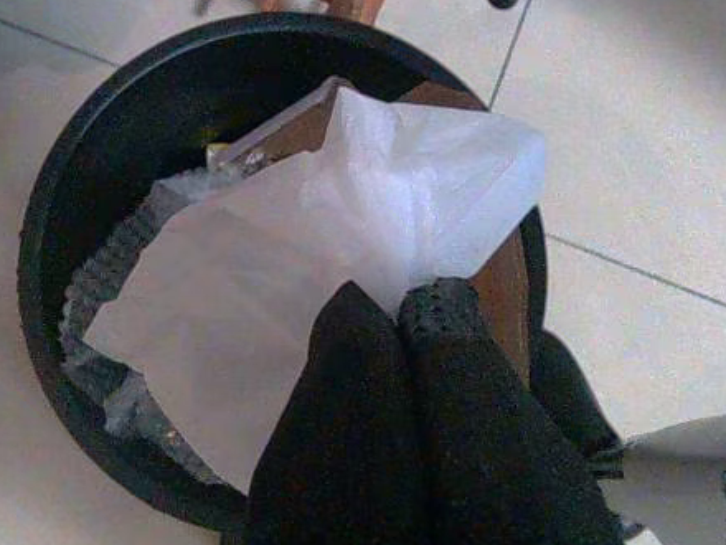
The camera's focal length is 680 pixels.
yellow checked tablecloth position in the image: Not visible.
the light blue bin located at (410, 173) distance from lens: Not in the image.
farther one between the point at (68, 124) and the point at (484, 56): The point at (484, 56).
